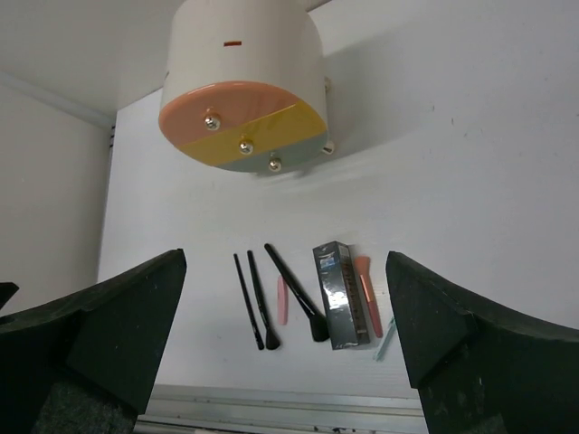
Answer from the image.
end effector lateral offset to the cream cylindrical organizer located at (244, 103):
left by 62mm
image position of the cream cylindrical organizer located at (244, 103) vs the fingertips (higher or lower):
higher
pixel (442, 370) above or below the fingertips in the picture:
below
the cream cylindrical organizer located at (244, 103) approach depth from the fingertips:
305mm
